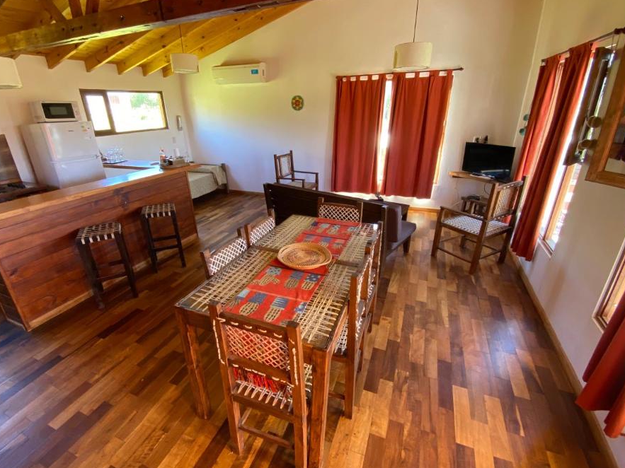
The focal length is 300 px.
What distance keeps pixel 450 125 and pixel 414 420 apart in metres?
4.09

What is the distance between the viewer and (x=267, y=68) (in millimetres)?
5071

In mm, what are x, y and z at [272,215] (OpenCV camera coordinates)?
(-327, -143, 2357)

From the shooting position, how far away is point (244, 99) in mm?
5444

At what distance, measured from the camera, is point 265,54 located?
5.01m

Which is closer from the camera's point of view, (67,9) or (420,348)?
(420,348)

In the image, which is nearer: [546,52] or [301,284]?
[301,284]

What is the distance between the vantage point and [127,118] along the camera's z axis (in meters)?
4.94

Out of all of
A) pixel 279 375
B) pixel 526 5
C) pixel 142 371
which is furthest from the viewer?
pixel 526 5

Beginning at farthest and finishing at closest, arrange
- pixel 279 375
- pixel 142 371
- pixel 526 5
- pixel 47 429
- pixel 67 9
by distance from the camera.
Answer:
pixel 526 5 > pixel 67 9 > pixel 142 371 > pixel 47 429 > pixel 279 375

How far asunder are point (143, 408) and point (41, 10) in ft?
13.8

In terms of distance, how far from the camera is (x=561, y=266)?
2364mm

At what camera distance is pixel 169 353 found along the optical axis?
210cm

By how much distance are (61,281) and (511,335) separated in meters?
3.72

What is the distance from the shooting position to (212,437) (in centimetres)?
158

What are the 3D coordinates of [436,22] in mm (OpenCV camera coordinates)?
(1645, -2835, 4132)

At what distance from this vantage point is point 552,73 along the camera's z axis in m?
2.93

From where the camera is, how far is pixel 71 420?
5.34 ft

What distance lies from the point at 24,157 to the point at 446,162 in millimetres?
5812

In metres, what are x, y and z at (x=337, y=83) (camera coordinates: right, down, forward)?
(0.38, -2.36, 4.72)

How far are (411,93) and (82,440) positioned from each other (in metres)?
5.03

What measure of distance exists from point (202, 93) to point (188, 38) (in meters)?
1.28

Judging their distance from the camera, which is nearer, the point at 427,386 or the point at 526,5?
the point at 427,386
